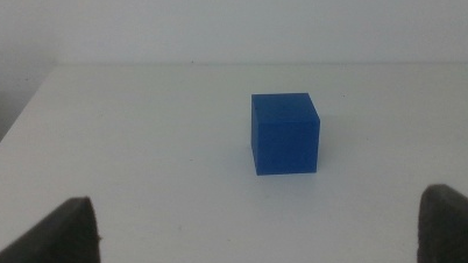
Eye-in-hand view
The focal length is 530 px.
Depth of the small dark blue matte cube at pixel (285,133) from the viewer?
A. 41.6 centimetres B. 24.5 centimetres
A. 41.6 centimetres
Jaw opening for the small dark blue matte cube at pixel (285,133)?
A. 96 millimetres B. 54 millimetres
B. 54 millimetres
